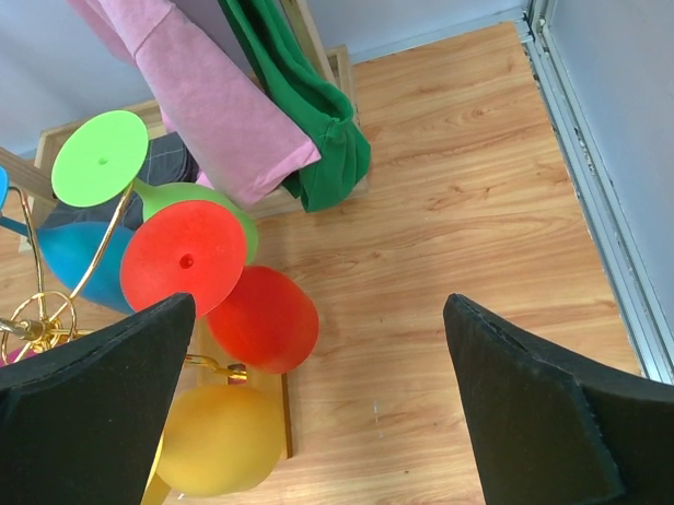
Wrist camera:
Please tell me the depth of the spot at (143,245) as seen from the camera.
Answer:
It's 251 millimeters away.
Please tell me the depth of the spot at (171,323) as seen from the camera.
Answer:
It's 132 millimeters away.
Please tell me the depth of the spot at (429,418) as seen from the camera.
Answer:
It's 492 millimeters away.
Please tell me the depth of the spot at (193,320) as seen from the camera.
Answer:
It's 154 millimeters away.
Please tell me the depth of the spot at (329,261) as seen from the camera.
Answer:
It's 589 millimeters away.
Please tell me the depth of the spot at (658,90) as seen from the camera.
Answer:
It's 434 millimeters away.
